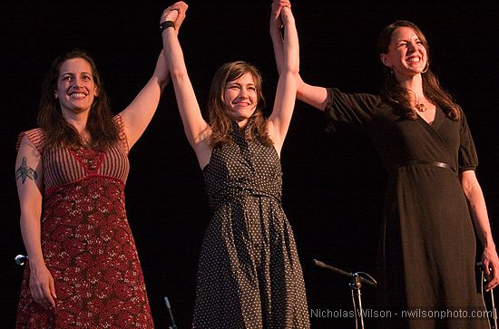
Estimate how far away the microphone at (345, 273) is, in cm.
881.2
